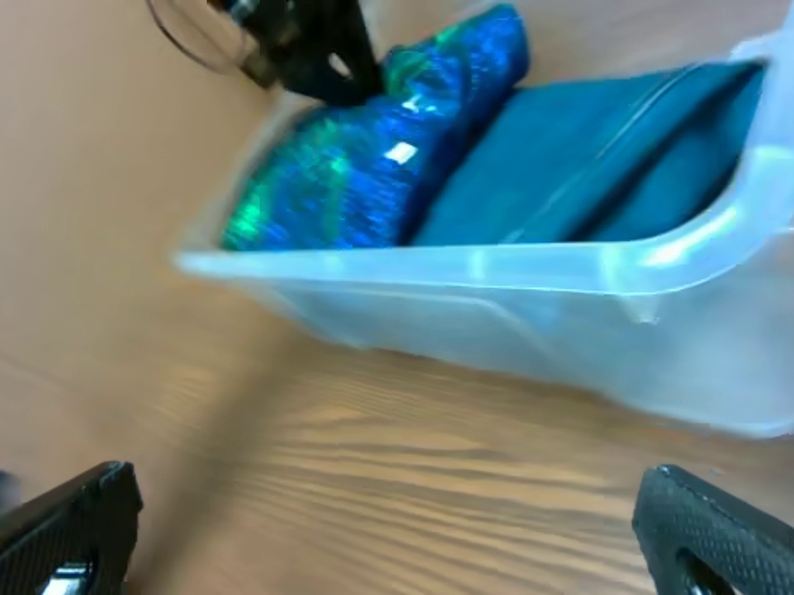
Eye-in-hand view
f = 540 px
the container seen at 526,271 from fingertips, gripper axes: Right 38 mm, up 16 mm, forward 64 mm
